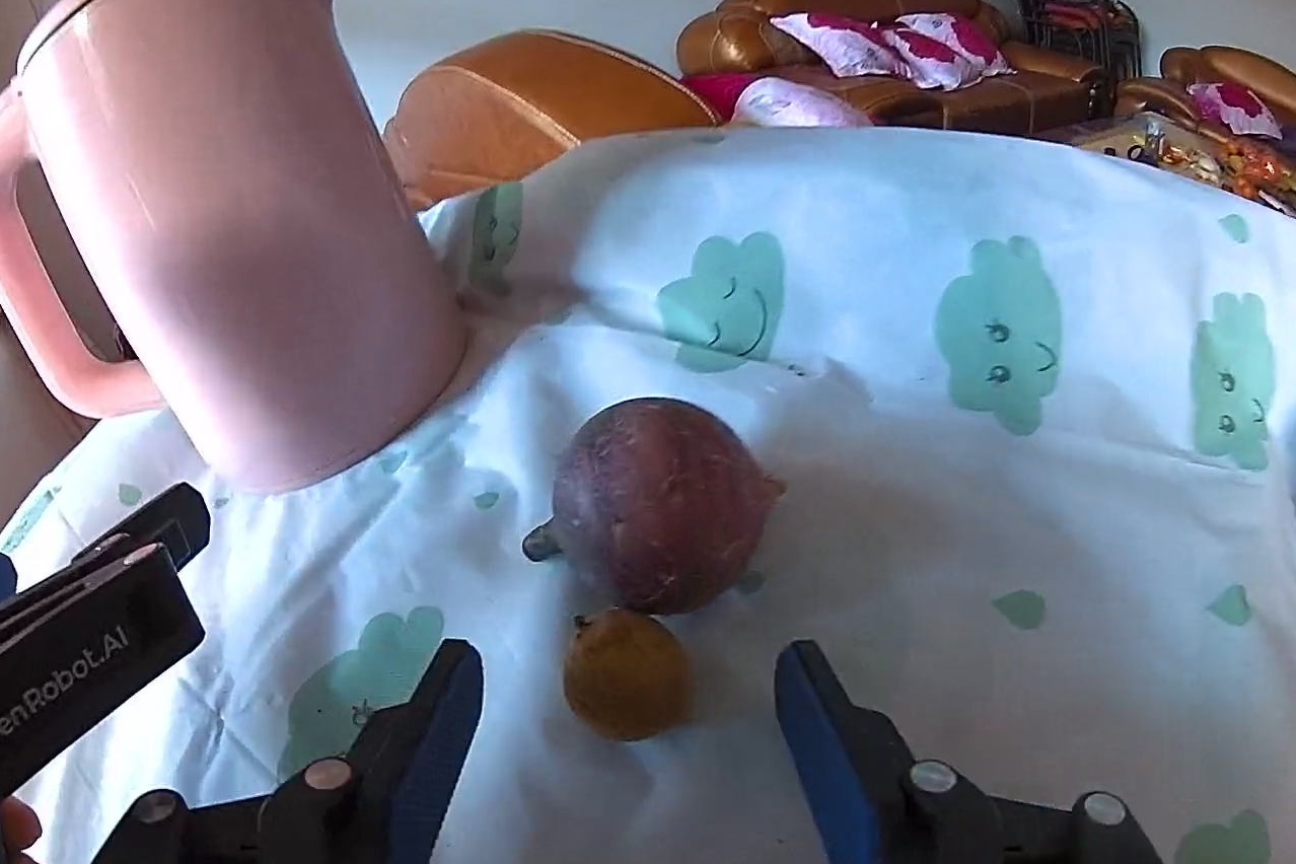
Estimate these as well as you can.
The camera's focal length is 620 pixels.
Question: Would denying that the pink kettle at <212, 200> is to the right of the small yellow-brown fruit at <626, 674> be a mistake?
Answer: no

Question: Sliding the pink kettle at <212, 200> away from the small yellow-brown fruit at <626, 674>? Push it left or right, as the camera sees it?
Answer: left

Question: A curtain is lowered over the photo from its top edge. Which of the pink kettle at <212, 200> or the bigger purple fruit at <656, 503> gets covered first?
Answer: the pink kettle

